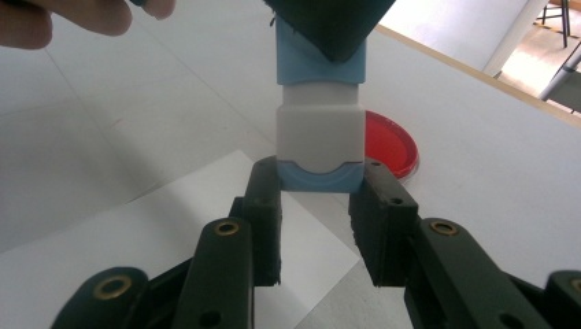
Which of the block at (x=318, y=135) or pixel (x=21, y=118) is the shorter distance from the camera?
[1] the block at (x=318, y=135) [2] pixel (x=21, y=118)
1

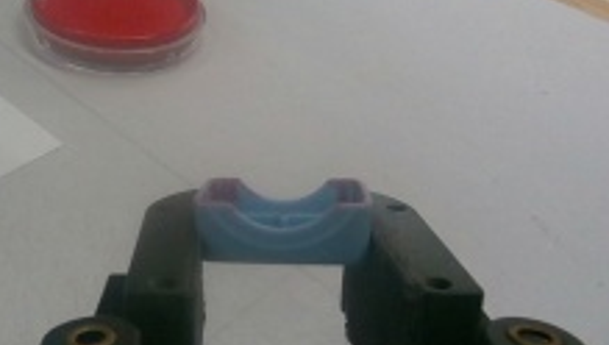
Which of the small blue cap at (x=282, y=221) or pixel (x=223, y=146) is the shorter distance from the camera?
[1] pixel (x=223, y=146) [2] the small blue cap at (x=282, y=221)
2

